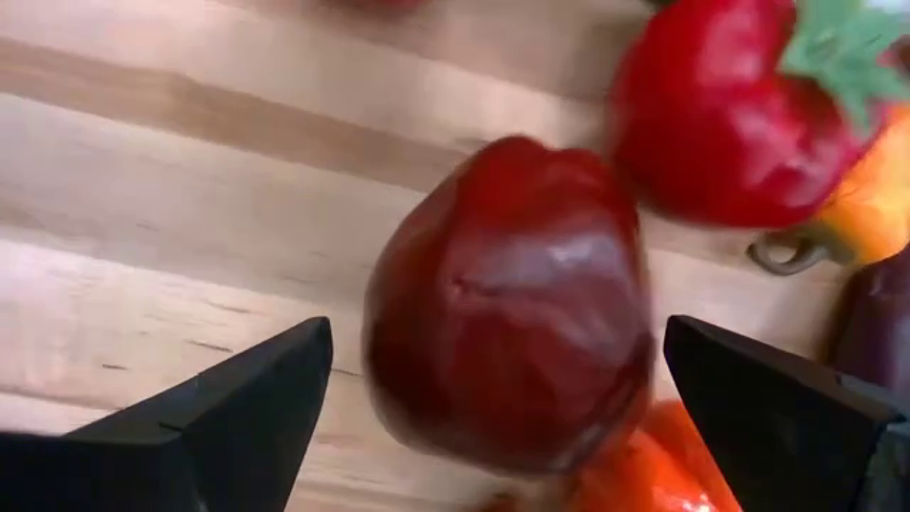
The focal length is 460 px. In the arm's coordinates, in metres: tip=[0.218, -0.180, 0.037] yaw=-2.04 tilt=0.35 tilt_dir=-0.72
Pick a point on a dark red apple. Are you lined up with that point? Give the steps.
Dark red apple: pixel (508, 307)
Going straight down, the gripper lands at: (509, 335)
Error right in the image ~ -0.005 m
Error up in the image ~ 0.009 m
Image right, in the arm's axes = (cos(yaw), sin(yaw)) = (cos(-2.04), sin(-2.04)) = (-0.452, -0.892)
Image up, in the arm's axes = (-sin(yaw), cos(yaw)) = (0.892, -0.452)
Move = error right * image right + error up * image up = -0.005 * (-0.452, -0.892) + 0.009 * (0.892, -0.452) = (0.010, 0.000) m
New position = tip + move = (0.218, -0.180) + (0.010, 0.000) = (0.228, -0.180) m
Distance to move = sqrt(0.010**2 + 0.000**2) = 0.010 m
Lined up (within 0.02 m)? 0.010 < 0.02, so yes
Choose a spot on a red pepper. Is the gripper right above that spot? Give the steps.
Red pepper: pixel (718, 105)
Going straight down, the gripper lands at: (509, 335)
Error right in the image ~ 0.052 m
Error up in the image ~ 0.056 m
Image right, in the arm's axes = (cos(yaw), sin(yaw)) = (cos(-2.04), sin(-2.04)) = (-0.452, -0.892)
Image up, in the arm's axes = (-sin(yaw), cos(yaw)) = (0.892, -0.452)
Move = error right * image right + error up * image up = 0.052 * (-0.452, -0.892) + 0.056 * (0.892, -0.452) = (0.026, -0.072) m
New position = tip + move = (0.218, -0.180) + (0.026, -0.072) = (0.244, -0.252) m
Distance to move = sqrt(0.026**2 + (-0.072)**2) = 0.077 m
Lined up (within 0.02 m)? 0.077 >= 0.02, so no
